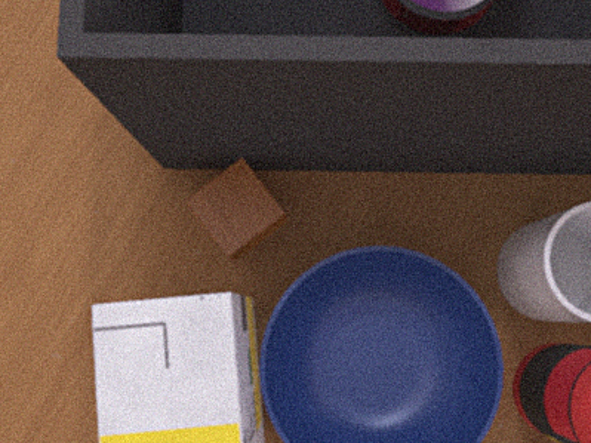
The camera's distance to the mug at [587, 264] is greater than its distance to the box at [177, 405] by 15.9cm.
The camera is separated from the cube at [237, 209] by 44.4cm.
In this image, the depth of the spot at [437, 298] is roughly 46.2cm.
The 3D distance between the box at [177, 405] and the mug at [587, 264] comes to 30.1cm.
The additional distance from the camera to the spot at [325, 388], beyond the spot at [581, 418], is 11.2cm.
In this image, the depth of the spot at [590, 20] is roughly 50.2cm.
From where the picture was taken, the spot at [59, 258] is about 48.6cm away.
